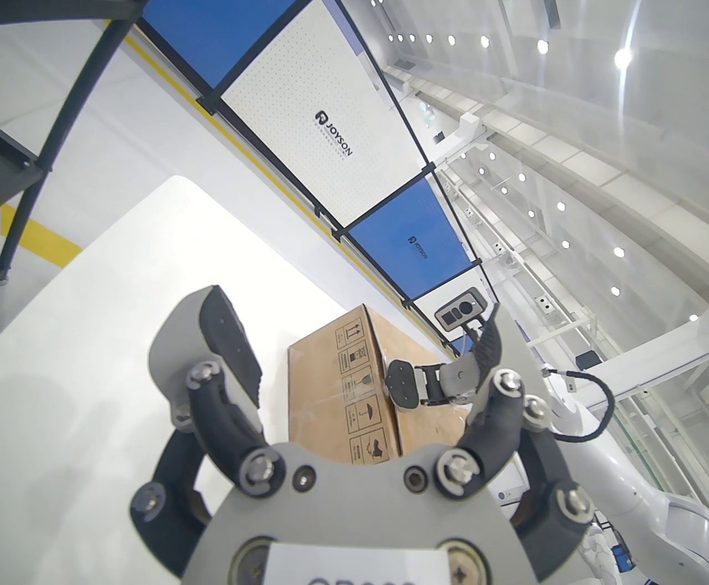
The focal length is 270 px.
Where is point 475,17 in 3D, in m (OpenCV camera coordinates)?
(2.149, -5.154, 4.530)

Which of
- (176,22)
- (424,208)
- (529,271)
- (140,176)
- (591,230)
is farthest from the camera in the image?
(529,271)

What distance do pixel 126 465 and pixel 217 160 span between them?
6.210 ft

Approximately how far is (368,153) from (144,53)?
163.7 cm

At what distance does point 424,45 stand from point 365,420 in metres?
8.560

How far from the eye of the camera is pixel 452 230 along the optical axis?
283.2cm

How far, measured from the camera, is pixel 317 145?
211.8 cm

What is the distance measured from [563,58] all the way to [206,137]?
5.495 metres

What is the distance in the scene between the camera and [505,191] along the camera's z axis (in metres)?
6.457

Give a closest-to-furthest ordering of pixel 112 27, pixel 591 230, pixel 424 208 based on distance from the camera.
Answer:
pixel 112 27, pixel 424 208, pixel 591 230

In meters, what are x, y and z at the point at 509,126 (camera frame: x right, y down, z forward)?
(3.223, -3.597, 5.511)

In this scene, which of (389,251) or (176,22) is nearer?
(176,22)

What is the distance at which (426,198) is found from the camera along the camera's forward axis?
255.3 centimetres

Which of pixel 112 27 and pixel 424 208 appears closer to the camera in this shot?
pixel 112 27

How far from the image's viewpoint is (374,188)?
242.2 centimetres

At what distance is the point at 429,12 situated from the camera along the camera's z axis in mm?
5304

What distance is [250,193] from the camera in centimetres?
180.7

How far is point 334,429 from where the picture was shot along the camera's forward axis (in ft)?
1.067

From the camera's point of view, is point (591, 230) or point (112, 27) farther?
point (591, 230)

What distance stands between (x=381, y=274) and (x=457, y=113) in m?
5.027

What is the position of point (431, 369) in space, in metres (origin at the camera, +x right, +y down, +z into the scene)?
(0.091, 0.097, 0.333)

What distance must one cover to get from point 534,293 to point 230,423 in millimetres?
7006

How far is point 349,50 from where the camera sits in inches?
68.04
